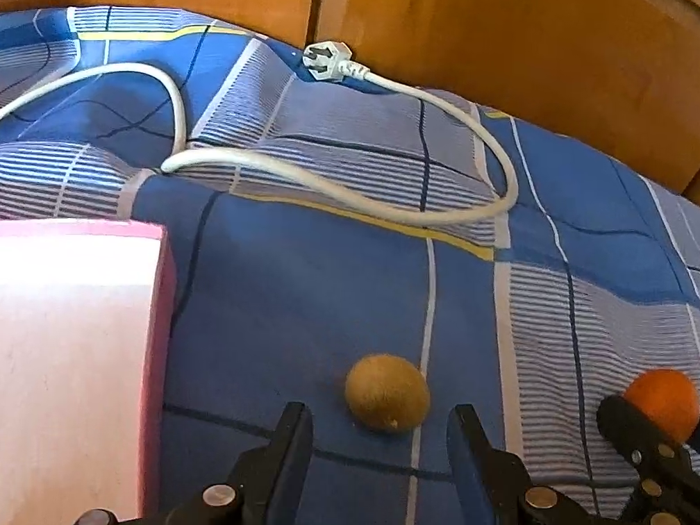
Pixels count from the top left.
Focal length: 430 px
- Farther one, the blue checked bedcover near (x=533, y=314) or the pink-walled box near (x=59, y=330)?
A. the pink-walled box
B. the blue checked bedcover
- B.
